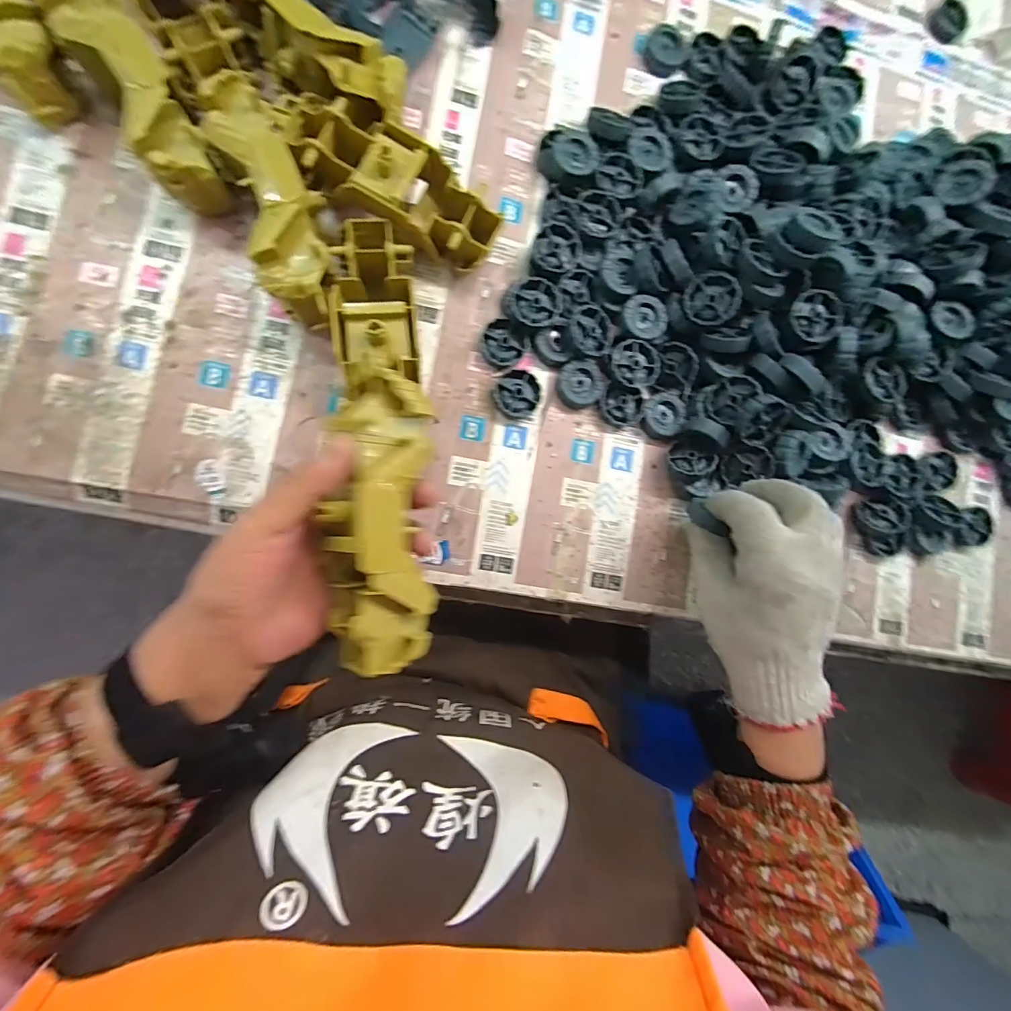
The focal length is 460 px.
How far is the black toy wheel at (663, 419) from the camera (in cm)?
39.6
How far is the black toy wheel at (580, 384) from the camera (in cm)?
38.5
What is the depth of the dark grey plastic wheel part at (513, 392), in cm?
37.9
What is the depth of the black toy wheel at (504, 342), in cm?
37.6
